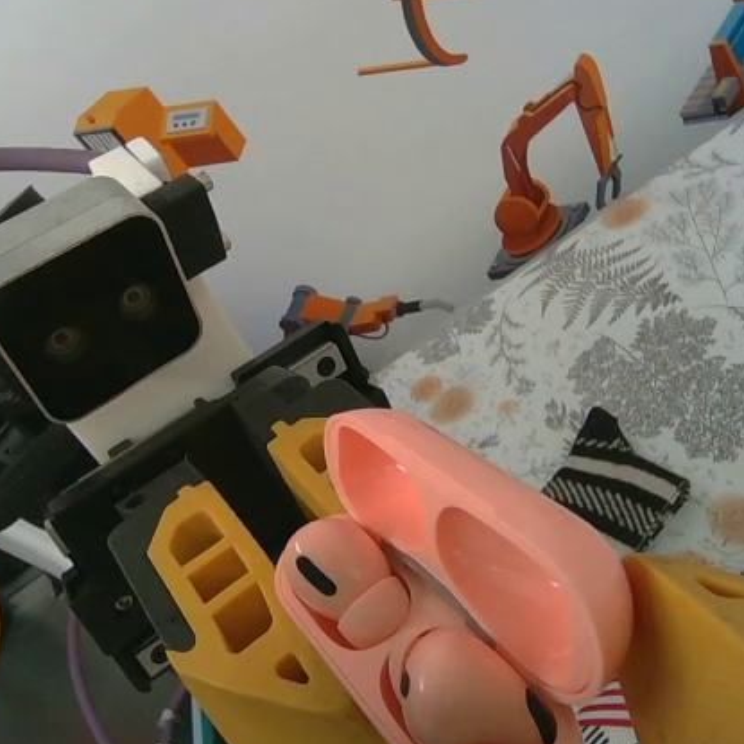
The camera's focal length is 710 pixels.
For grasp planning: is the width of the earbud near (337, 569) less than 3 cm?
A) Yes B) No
A)
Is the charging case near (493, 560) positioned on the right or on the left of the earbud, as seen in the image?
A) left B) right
B)
